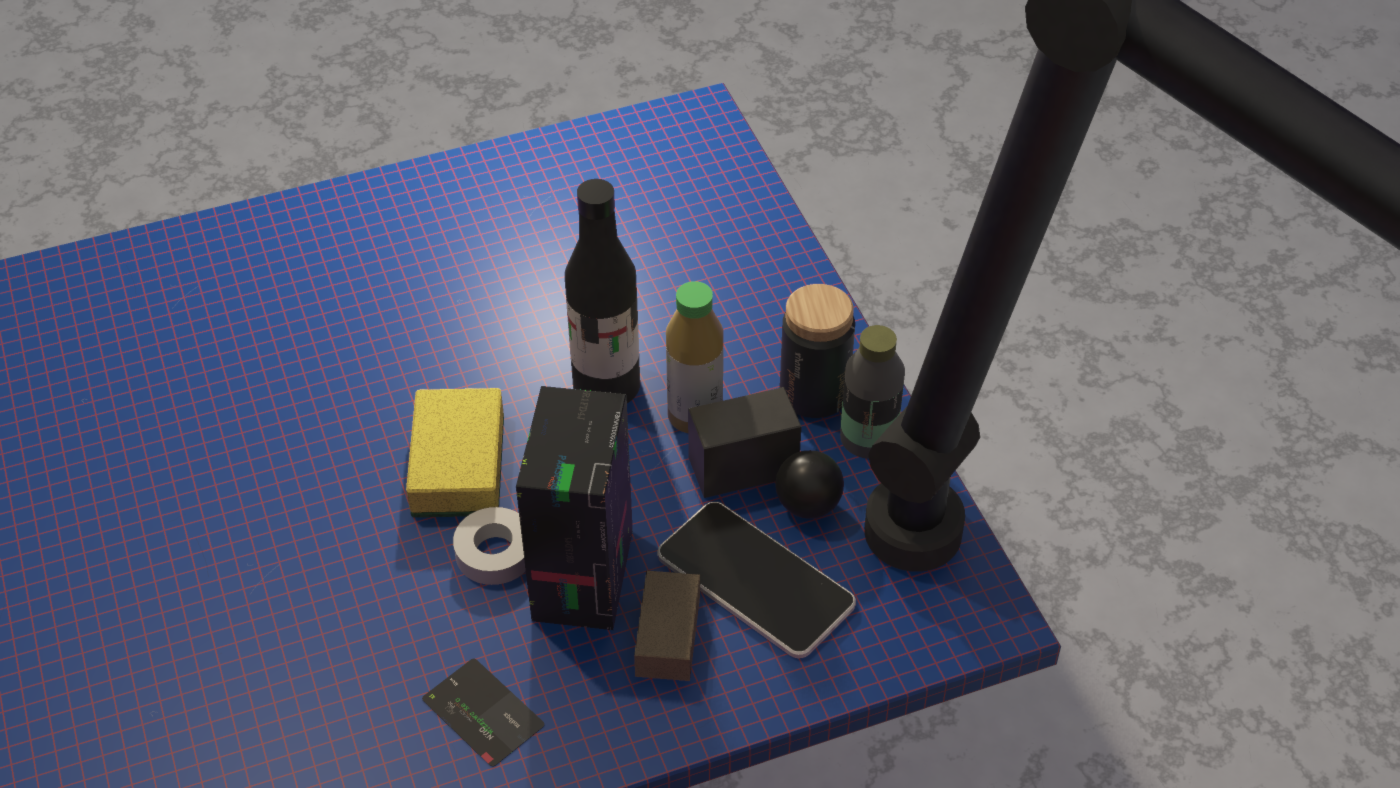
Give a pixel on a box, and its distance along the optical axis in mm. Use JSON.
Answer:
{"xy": [576, 506], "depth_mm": 1423}

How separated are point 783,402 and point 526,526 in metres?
0.27

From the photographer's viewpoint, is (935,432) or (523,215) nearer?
(935,432)

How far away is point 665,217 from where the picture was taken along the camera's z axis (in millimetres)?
1855

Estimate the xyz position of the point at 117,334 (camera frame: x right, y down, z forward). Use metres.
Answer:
(-0.530, -0.054, 1.754)

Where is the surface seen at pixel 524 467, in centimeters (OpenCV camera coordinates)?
(-13.0, 5.4, 142.6)

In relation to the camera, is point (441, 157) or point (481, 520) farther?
point (441, 157)

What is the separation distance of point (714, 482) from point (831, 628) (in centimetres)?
16.7

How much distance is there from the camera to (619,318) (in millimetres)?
1613

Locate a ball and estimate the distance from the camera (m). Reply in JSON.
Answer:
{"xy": [809, 484], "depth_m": 1.573}

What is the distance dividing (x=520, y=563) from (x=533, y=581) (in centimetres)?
6.4

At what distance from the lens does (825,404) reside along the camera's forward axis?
5.467 ft

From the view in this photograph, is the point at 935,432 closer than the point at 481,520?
Yes

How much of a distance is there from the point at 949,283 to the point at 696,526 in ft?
4.53

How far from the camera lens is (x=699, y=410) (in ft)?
5.26

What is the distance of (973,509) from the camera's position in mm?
1619

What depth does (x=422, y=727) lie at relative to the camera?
1.48 meters

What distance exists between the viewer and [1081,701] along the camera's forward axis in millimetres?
2412

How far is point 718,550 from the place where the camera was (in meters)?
1.58
